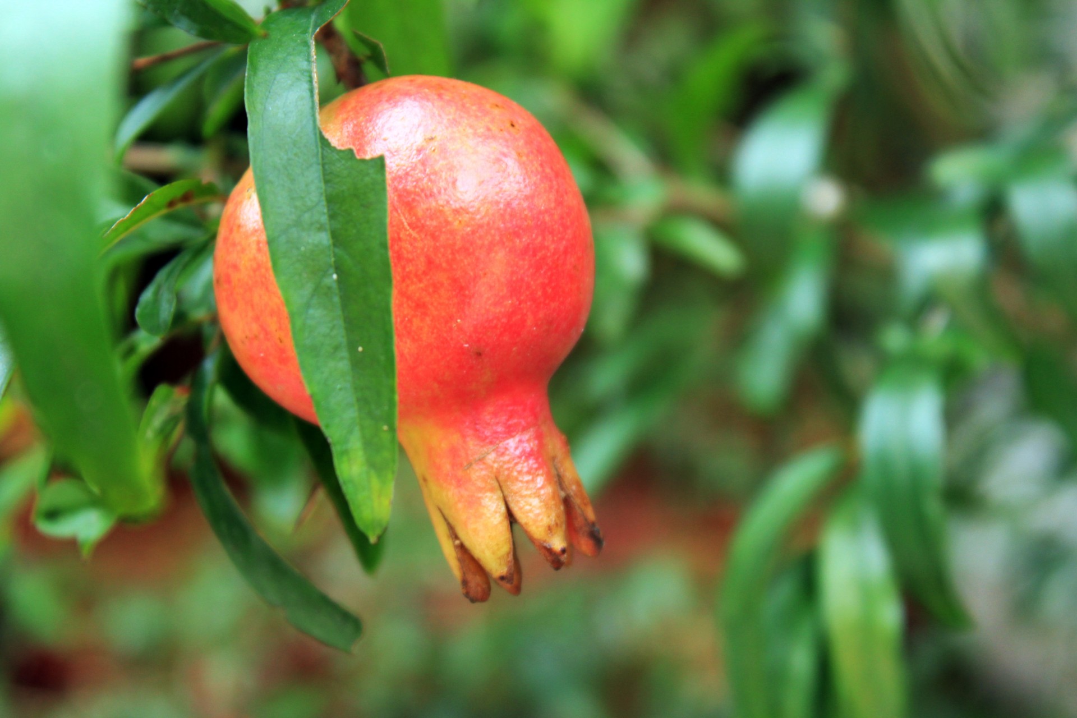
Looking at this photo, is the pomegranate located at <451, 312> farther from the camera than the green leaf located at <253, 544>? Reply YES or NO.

NO

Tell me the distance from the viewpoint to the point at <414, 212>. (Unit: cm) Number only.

15.9

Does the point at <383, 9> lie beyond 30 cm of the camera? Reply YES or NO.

NO

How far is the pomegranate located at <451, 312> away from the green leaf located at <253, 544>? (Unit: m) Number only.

0.070

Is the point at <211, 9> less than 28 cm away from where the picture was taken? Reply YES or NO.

YES

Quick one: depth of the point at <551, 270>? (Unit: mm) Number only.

163

